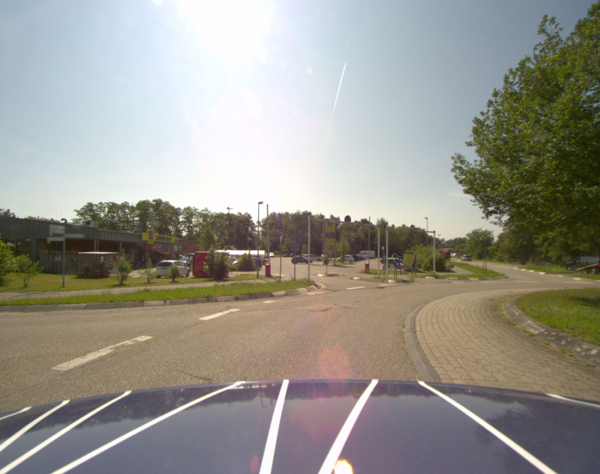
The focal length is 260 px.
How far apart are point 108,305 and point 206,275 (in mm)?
13983

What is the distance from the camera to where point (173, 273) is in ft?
55.3

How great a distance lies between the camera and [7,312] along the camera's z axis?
696 centimetres

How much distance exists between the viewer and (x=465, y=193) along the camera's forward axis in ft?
36.6

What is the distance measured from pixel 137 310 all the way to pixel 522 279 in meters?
29.1

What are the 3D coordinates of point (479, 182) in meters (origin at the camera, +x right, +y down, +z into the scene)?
(6.21, -1.87, 9.63)

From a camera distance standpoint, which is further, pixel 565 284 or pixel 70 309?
pixel 565 284

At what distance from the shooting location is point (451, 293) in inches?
514

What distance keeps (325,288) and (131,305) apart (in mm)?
9494

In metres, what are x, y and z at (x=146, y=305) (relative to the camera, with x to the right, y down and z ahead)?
(-5.01, 2.25, 8.19)

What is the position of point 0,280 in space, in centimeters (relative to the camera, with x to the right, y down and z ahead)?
(-1647, 239, 1343)

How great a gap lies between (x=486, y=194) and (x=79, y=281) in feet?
79.9

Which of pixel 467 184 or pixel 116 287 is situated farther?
pixel 116 287

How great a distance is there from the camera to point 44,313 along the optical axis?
7.08 m

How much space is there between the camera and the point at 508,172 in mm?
9288

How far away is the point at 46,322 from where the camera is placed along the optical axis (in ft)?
21.0

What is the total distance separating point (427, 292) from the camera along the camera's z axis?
44.0 ft

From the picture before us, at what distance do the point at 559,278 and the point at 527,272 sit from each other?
8188mm

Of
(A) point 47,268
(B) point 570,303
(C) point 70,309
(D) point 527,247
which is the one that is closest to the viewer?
(C) point 70,309

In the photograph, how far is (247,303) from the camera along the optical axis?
9672mm

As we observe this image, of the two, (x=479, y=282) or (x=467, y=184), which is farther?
(x=479, y=282)

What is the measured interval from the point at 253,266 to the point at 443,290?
79.5 ft

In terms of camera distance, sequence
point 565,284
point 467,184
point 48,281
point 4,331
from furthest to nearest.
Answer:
point 565,284 → point 48,281 → point 467,184 → point 4,331
